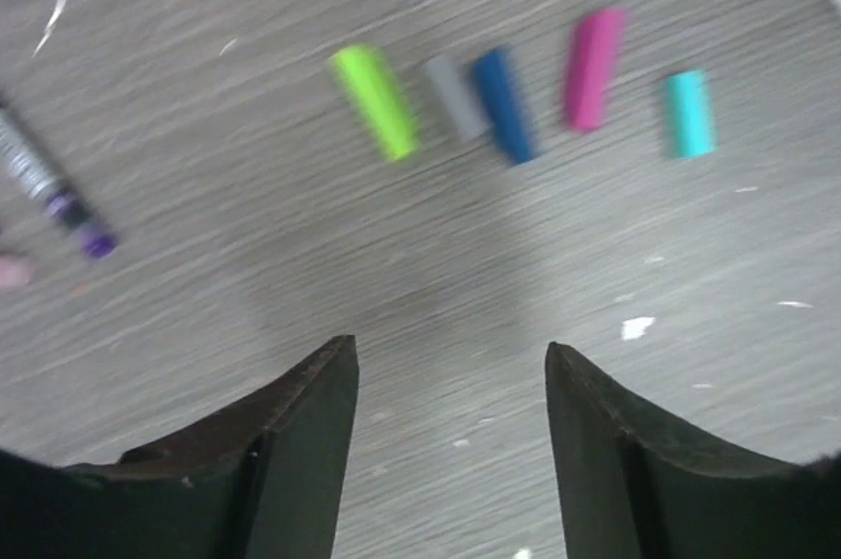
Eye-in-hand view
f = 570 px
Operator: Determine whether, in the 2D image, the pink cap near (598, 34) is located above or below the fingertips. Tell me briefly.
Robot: The pink cap near (598, 34) appears above the fingertips in the 2D image.
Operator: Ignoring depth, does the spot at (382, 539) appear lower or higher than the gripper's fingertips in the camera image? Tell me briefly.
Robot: In the camera image, the spot at (382, 539) appears lower than the gripper's fingertips.
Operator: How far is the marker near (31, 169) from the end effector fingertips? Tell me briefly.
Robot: Approximately 0.167 m.
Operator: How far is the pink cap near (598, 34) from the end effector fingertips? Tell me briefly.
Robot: Approximately 0.128 m.
